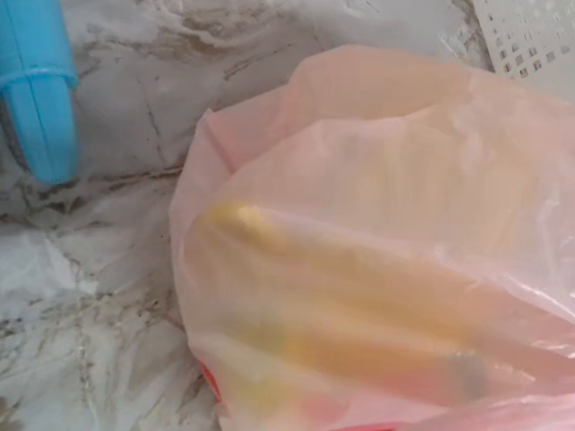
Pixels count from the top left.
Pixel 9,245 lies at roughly 21.8 cm from the camera.
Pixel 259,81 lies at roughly 29.3 cm from the camera.
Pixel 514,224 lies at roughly 14.2 cm from the camera.
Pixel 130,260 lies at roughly 23.9 cm from the camera.
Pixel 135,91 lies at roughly 25.6 cm from the camera.
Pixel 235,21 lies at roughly 29.3 cm from the camera.
